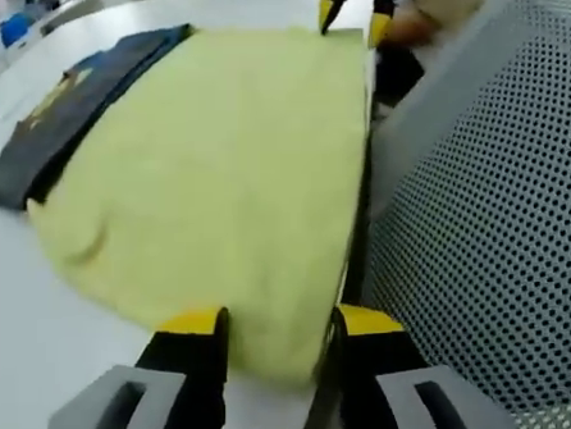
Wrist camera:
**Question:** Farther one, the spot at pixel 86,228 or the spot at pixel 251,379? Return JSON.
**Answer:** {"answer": "spot at pixel 86,228"}

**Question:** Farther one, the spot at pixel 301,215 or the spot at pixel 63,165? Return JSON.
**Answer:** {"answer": "spot at pixel 63,165"}

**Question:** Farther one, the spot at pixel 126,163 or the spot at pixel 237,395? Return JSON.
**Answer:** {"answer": "spot at pixel 126,163"}

